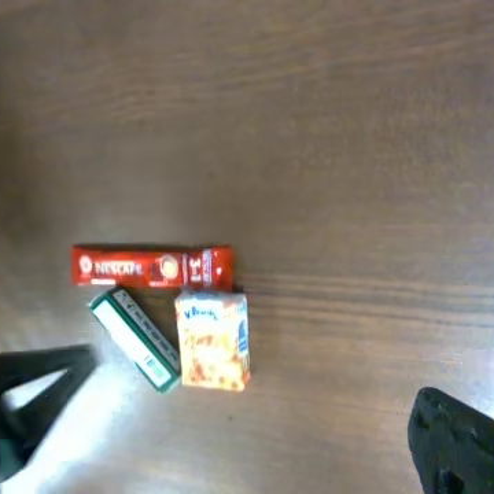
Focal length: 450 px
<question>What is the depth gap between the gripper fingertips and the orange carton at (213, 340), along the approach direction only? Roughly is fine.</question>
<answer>210 millimetres</answer>
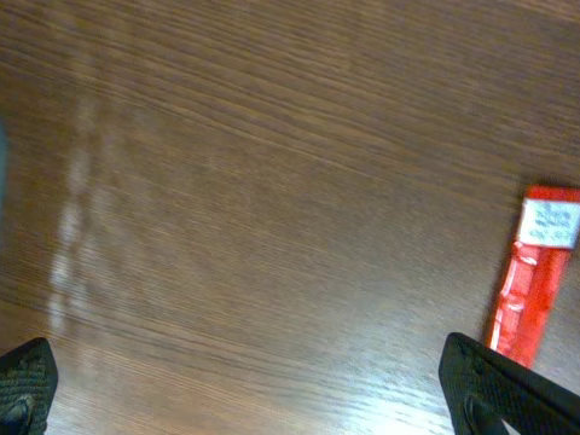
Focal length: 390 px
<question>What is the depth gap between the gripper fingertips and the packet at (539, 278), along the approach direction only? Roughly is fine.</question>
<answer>124 millimetres</answer>
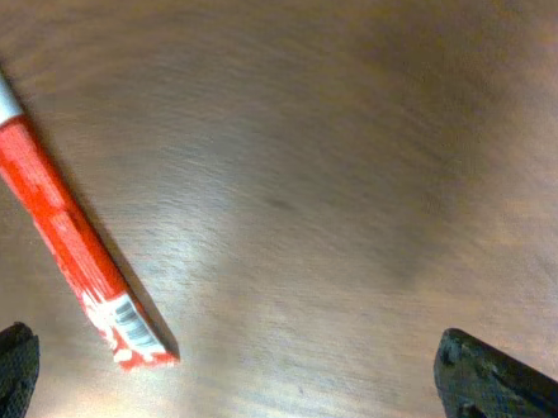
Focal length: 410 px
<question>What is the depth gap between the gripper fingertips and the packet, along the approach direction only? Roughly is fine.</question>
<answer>80 millimetres</answer>
